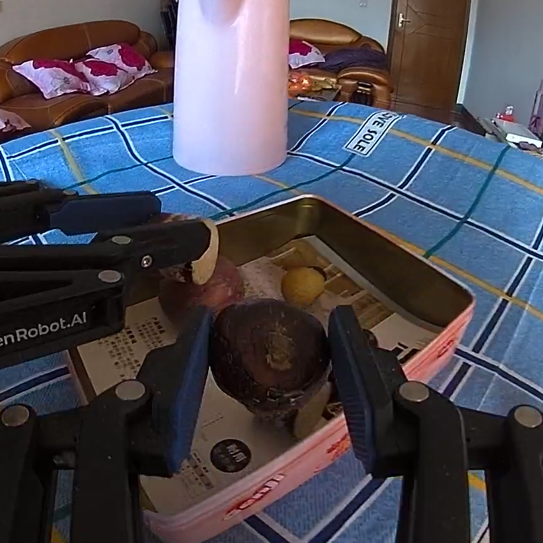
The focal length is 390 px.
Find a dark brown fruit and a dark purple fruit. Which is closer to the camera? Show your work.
Dark brown fruit: pixel (225, 289), depth ≈ 20.5 cm
Dark purple fruit: pixel (268, 349), depth ≈ 11.1 cm
Compare the depths: 11.1 < 20.5
Answer: dark purple fruit
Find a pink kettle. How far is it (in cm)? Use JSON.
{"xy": [232, 20], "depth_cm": 35.2}
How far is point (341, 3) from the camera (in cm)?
372.3
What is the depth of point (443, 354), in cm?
18.6
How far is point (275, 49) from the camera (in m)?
0.387
